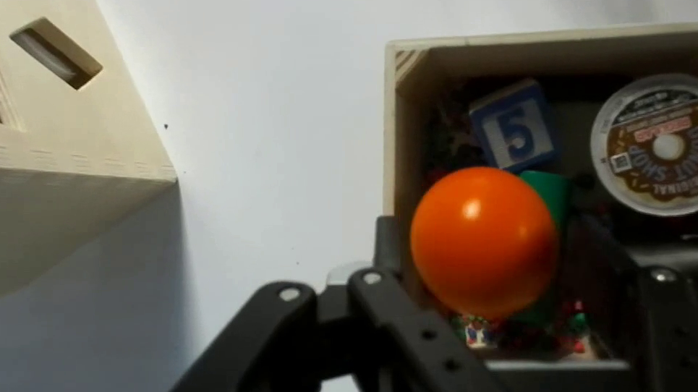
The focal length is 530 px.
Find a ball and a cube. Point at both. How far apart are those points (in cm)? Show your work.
Ball: pixel (484, 242), depth ≈ 16.2 cm
Cube: pixel (514, 126), depth ≈ 20.7 cm
Offset in the image plane ≈ 4.5 cm
Depth offset = 20.7 - 16.2 = 4.5 cm
Total distance = sqrt(offset in the image plane^2 + depth offset^2) = sqrt(4.5^2 + 4.5^2) = 6.4 cm
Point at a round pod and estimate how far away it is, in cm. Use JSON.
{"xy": [669, 144], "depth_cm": 18.2}
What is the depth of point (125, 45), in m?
0.310
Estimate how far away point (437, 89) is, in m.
0.236
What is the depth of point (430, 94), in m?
0.233
